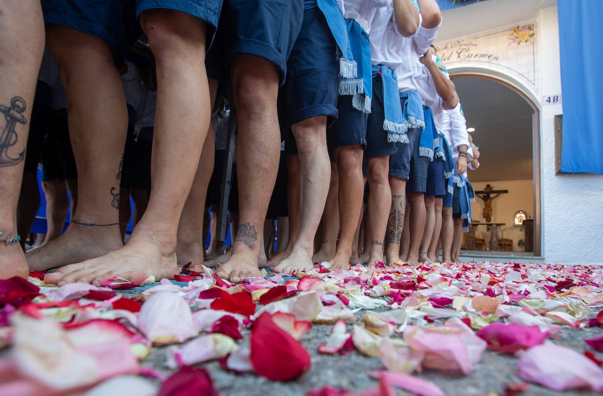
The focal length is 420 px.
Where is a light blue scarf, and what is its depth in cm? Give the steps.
Location: (364, 69)
Edge pixels: (355, 20), (361, 111)
Apparent size = sqrt((361 - 355)**2 + (111 - 20)**2) = 91 px
Physical size ~ 32.1 cm
Depth = focal length * physical size / apparent size = 420 * 32.1 / 91 = 148.2 cm
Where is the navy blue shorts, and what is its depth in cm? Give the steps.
Location: (312, 72)
Edge pixels: (307, 118), (317, 7)
Apparent size = sqrt((317 - 307)**2 + (118 - 7)**2) = 111 px
Physical size ~ 34.3 cm
Depth = focal length * physical size / apparent size = 420 * 34.3 / 111 = 129.8 cm
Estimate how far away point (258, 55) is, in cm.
101.2
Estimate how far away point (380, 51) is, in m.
1.831
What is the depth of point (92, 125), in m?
0.945
